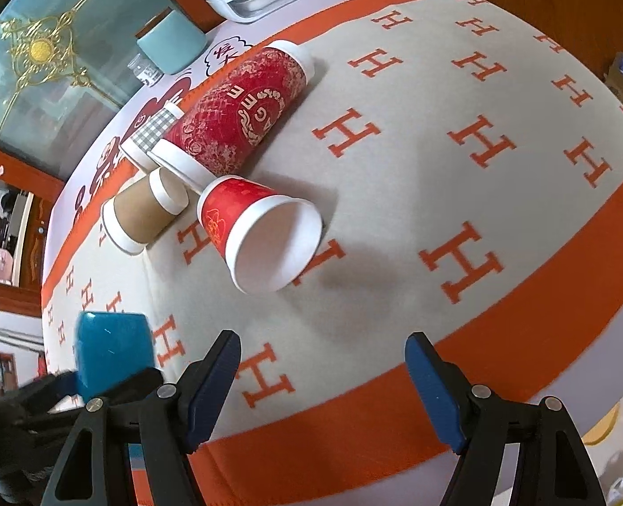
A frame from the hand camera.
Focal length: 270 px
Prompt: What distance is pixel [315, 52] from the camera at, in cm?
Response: 29.4 centimetres

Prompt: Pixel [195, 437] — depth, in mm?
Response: 63 millimetres

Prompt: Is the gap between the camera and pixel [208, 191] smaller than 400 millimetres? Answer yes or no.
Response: Yes

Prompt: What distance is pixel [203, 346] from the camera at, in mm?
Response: 234 millimetres

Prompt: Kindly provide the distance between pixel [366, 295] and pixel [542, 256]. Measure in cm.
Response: 14.4 centimetres

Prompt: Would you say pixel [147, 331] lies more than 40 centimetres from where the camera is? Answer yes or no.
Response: No

